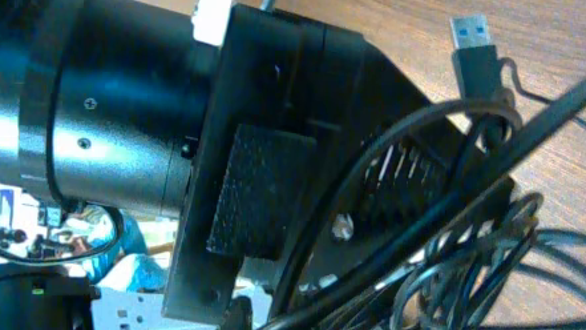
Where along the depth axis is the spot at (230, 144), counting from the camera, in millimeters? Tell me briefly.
The camera is separated from the spot at (230, 144) by 77 mm.
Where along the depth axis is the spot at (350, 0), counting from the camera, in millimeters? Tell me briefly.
The camera is separated from the spot at (350, 0) by 598 mm.
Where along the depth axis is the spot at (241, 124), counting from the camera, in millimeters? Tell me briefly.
The camera is separated from the spot at (241, 124) by 75 mm.
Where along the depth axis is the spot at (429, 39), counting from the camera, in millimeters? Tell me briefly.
The camera is separated from the spot at (429, 39) by 498 mm.
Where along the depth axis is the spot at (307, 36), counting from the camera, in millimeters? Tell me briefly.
The camera is separated from the spot at (307, 36) by 75 mm.
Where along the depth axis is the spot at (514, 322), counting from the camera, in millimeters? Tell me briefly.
The camera is separated from the spot at (514, 322) by 416 mm.
